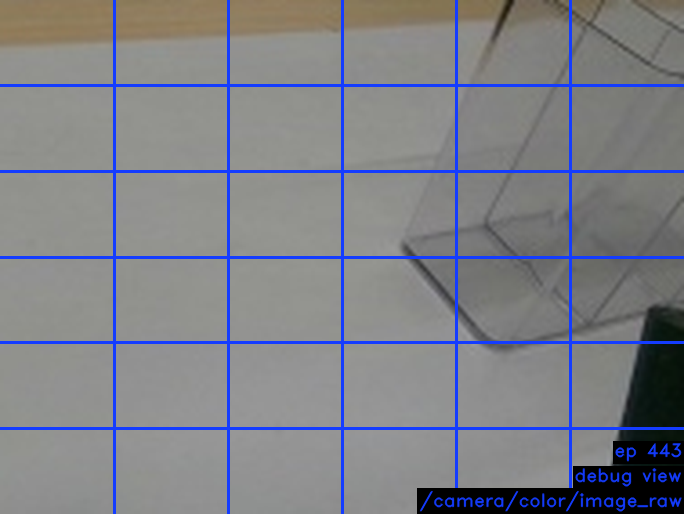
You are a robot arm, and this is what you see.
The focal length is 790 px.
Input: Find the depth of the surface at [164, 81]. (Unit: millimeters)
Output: 358
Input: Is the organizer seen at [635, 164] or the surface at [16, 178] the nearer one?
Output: organizer seen at [635, 164]
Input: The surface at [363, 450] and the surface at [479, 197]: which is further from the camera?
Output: surface at [479, 197]
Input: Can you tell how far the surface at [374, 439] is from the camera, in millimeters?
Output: 234
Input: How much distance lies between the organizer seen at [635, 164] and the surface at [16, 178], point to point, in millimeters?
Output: 203
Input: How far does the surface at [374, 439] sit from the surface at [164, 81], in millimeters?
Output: 204
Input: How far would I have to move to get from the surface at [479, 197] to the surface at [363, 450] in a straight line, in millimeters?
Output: 95
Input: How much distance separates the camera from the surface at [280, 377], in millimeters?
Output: 242
